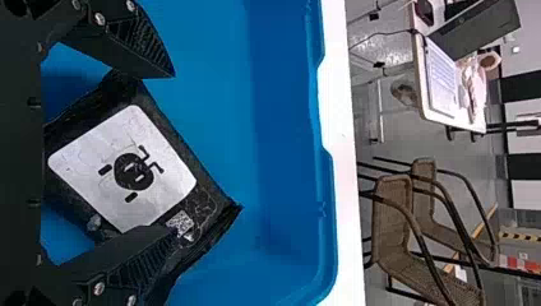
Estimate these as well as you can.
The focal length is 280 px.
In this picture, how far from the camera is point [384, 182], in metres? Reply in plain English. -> The range from the camera to point [384, 182] is 1.241 metres.
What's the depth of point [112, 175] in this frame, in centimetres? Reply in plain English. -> The range from the camera to point [112, 175] is 15.9 centimetres.
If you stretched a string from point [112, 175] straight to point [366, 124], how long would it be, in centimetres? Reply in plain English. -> As the crow flies, point [112, 175] to point [366, 124] is 209.3 centimetres.
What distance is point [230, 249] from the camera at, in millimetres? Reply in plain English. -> In camera coordinates, point [230, 249] has a depth of 252 millimetres.
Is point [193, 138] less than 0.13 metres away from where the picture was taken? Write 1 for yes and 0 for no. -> 0
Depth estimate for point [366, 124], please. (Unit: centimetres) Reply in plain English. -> The z-distance from the camera to point [366, 124] is 208.5 centimetres.
